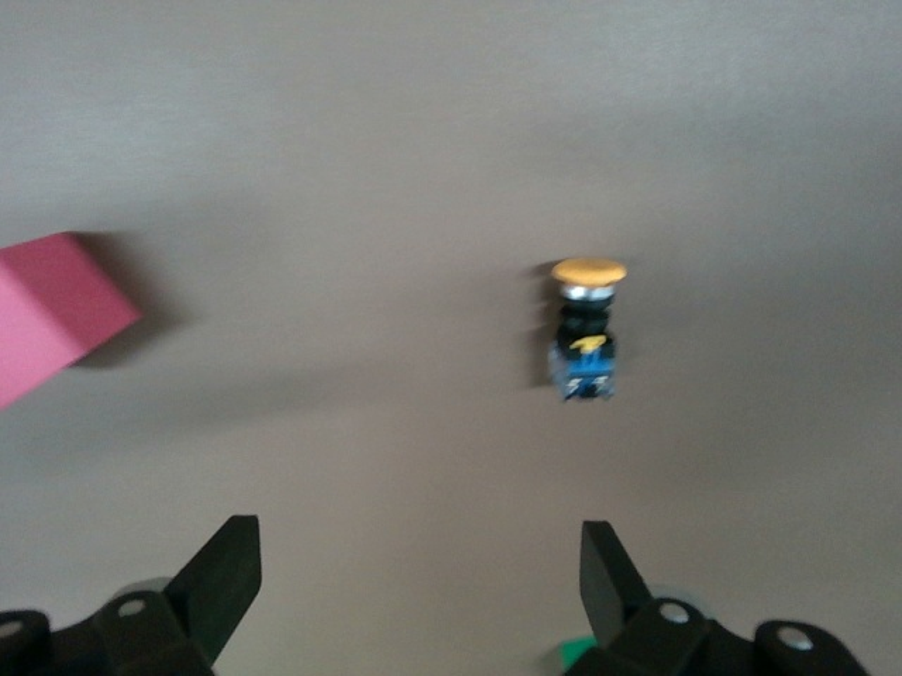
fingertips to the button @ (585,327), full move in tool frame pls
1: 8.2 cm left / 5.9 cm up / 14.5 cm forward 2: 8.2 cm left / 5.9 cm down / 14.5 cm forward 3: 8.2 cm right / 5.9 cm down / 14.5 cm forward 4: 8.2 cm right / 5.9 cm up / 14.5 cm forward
4

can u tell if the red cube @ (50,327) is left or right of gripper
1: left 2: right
1

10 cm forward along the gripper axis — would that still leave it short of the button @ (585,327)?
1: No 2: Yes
2

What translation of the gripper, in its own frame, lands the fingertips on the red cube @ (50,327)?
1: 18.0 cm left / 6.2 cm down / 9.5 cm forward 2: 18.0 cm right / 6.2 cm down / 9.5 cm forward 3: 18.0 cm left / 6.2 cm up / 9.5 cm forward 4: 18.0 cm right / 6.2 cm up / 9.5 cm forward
3

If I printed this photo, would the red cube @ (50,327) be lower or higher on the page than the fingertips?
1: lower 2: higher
2

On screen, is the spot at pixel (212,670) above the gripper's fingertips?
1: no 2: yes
1

